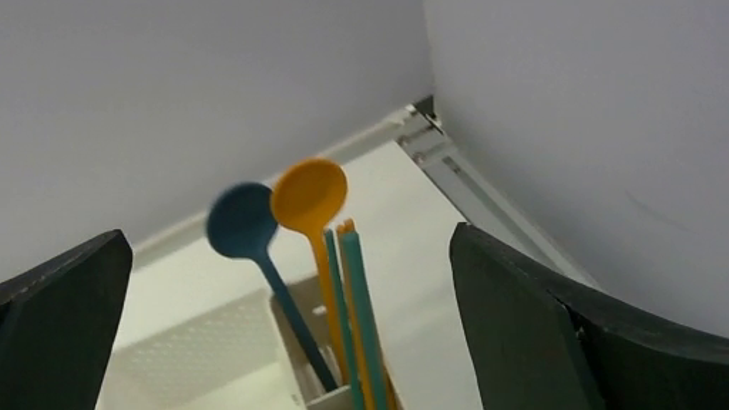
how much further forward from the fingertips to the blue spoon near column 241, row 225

~0.079 m

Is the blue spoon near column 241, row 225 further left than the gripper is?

yes

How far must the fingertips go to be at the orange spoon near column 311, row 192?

~0.136 m

